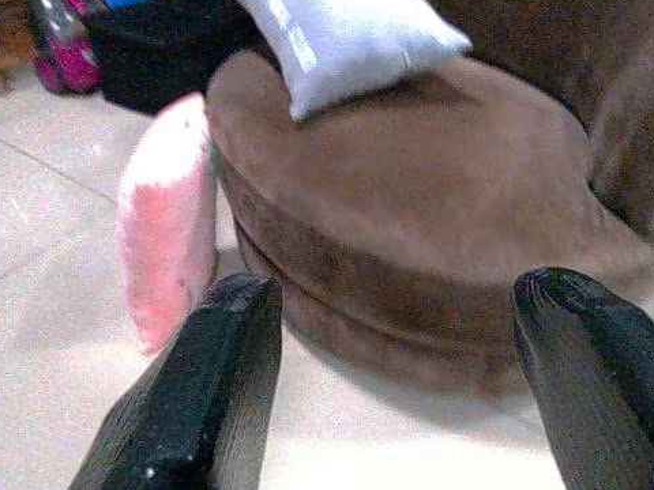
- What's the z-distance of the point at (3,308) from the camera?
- Looks like 105.8 centimetres.
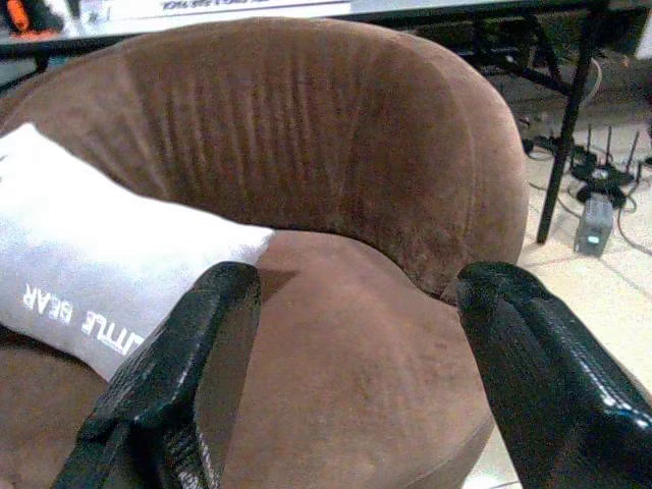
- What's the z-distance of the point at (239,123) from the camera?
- Looks like 74.0 centimetres.
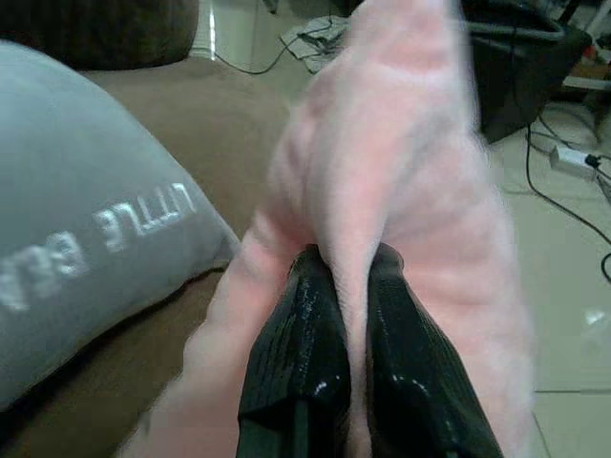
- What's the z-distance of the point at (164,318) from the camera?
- Looks like 28.9 centimetres.
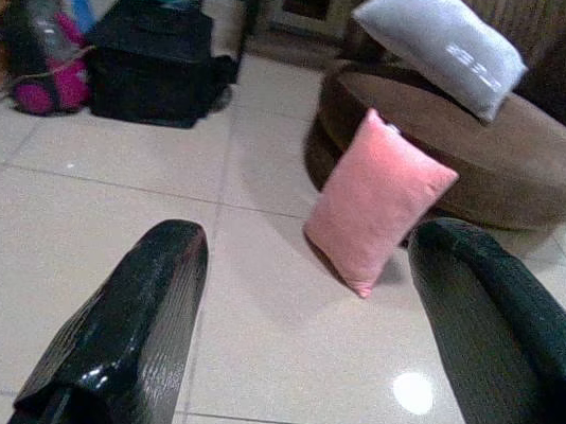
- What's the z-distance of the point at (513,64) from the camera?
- Looks like 99.4 centimetres.
